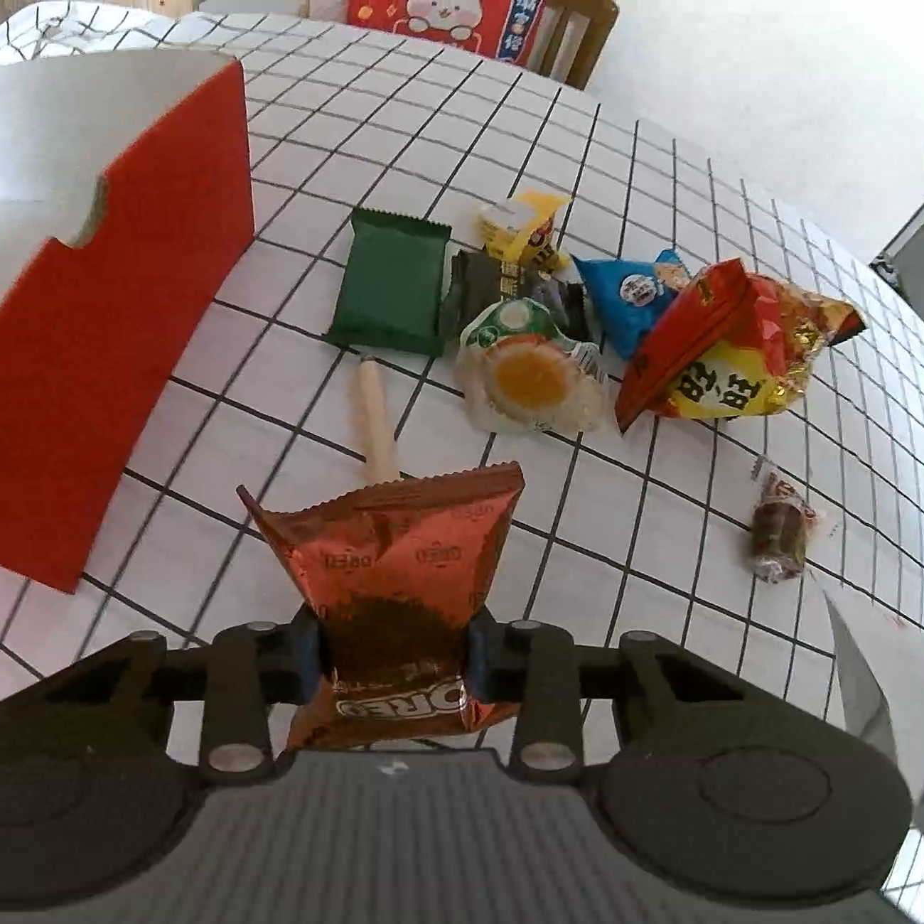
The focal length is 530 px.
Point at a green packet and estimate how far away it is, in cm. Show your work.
Pixel: (388, 303)
Endpoints: (344, 275), (441, 291)
Size in the image = sqrt((441 - 344)^2 + (291 - 275)^2) = 98 px
True size ≈ 4.6 cm
Distance = focal length * true size / size in the image = 530 * 4.6 / 98 = 24.9 cm
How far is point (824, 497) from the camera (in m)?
0.236
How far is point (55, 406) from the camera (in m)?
0.141
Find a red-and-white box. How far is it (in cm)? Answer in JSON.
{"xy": [36, 229], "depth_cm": 24.1}
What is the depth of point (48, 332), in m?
0.127
